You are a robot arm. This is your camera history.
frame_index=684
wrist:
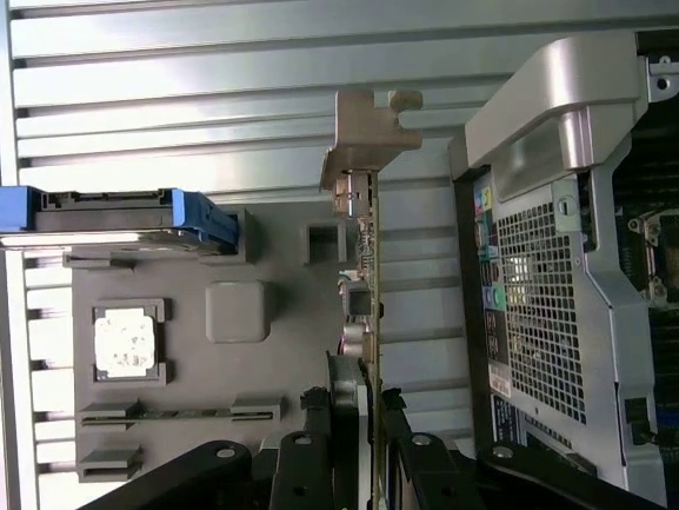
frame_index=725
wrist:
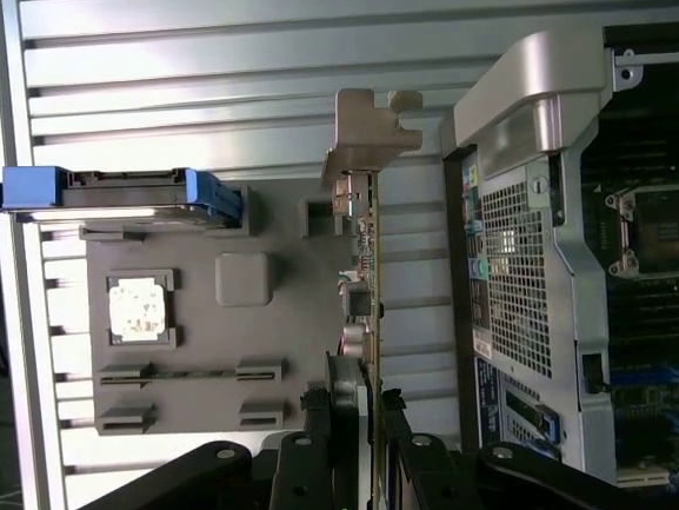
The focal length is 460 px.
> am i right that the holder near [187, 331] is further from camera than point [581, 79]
yes
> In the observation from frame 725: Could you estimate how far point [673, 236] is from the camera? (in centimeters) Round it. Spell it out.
thirty-eight centimetres
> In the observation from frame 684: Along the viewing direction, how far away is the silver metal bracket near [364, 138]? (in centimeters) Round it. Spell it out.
thirteen centimetres
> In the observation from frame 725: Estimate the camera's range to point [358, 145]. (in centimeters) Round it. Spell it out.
thirteen centimetres
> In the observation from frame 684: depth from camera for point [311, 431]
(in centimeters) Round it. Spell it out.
eleven centimetres
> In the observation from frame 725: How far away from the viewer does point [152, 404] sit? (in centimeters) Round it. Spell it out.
thirty-eight centimetres
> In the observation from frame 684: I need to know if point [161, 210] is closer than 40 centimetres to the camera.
yes
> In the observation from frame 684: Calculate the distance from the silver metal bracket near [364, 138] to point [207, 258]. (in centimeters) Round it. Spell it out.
twenty-two centimetres
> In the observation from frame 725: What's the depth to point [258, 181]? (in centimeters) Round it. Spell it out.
thirty-eight centimetres
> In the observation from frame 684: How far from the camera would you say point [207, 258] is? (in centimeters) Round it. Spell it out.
thirty-two centimetres
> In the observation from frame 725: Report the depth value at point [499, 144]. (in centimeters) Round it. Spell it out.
thirty centimetres
